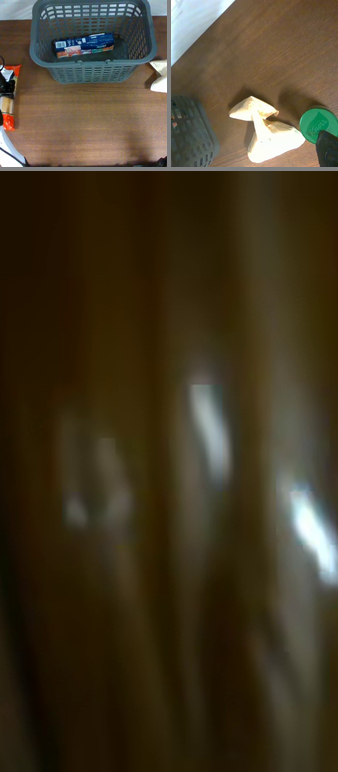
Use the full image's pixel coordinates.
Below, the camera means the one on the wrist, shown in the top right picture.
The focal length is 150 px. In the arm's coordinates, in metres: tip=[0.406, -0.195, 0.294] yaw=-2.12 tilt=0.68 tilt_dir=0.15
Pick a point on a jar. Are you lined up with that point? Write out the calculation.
Jar: pixel (319, 124)
Where the gripper would land, going straight down: (299, 106)
Offset right in the image ~ 0.043 m
Offset up in the image ~ -0.026 m
Image right, in the arm's axes = (cos(yaw), sin(yaw)) = (cos(-2.12), sin(-2.12)) = (-0.522, -0.853)
Image up, in the arm's axes = (-sin(yaw), cos(yaw)) = (0.853, -0.522)
Move = offset right * image right + offset up * image up = 0.043 * (-0.522, -0.853) + (-0.026) * (0.853, -0.522) = (-0.045, -0.023) m
Target = tip + move = (0.406, -0.195) + (-0.045, -0.023) = (0.361, -0.218) m
Distance to move = sqrt((-0.045)**2 + (-0.023)**2) = 0.051 m
Lined up (within 0.02 m)? 0.051 >= 0.02, so no
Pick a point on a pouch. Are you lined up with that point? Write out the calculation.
Pouch: pixel (267, 134)
Where the gripper would land, going straight down: (299, 106)
Offset right in the image ~ -0.061 m
Offset up in the image ~ -0.061 m
Image right, in the arm's axes = (cos(yaw), sin(yaw)) = (cos(-2.12), sin(-2.12)) = (-0.522, -0.853)
Image up, in the arm's axes = (-sin(yaw), cos(yaw)) = (0.853, -0.522)
Move = offset right * image right + offset up * image up = -0.061 * (-0.522, -0.853) + (-0.061) * (0.853, -0.522) = (-0.020, 0.084) m
Target = tip + move = (0.406, -0.195) + (-0.020, 0.084) = (0.386, -0.111) m
Distance to move = sqrt((-0.020)**2 + 0.084**2) = 0.086 m
Lined up (within 0.02 m)? 0.086 >= 0.02, so no
